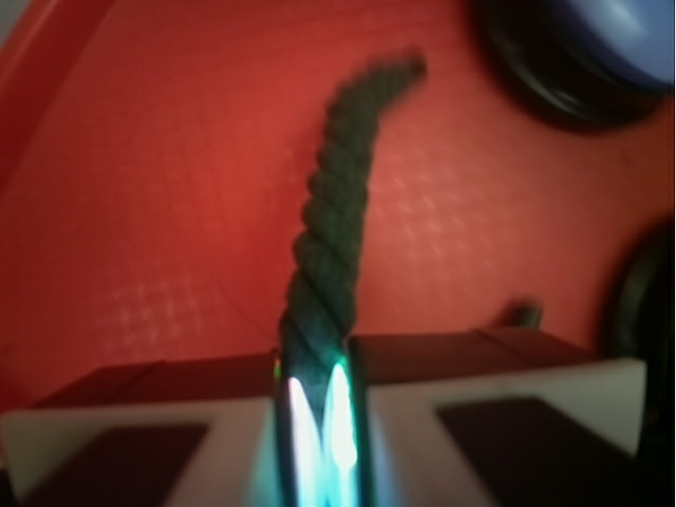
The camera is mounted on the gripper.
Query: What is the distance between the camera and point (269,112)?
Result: 108 millimetres
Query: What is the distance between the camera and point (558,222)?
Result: 111 millimetres
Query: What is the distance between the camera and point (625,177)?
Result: 110 millimetres
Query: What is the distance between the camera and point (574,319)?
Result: 113 millimetres
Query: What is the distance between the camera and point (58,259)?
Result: 112 millimetres
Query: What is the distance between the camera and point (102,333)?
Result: 114 millimetres
